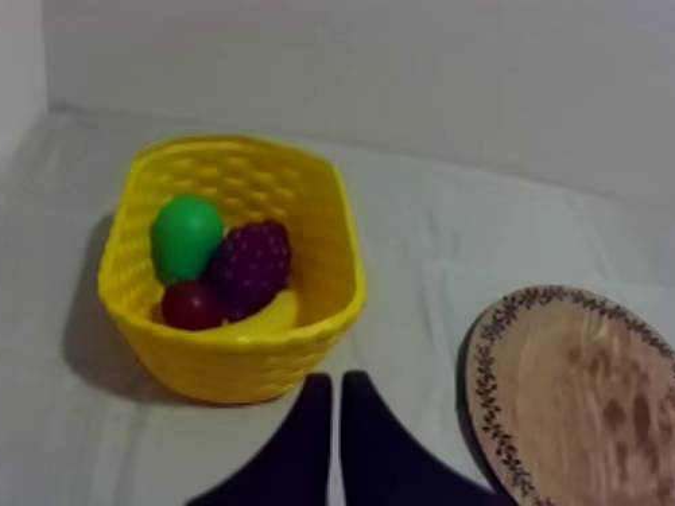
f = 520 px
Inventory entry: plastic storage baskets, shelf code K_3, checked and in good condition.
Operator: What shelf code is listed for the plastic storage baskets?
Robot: The listed shelf code is K_3.
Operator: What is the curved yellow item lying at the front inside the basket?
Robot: A toy banana
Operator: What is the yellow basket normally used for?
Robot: It is normally used for holding and carrying small items.
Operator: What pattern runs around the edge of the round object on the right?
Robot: A dark, leafy vine-like pattern runs around its edge.
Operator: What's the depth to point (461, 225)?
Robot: 60.5 cm
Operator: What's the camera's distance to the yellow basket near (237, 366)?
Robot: 32.6 cm
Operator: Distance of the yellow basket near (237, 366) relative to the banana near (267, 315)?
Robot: 10.5 cm
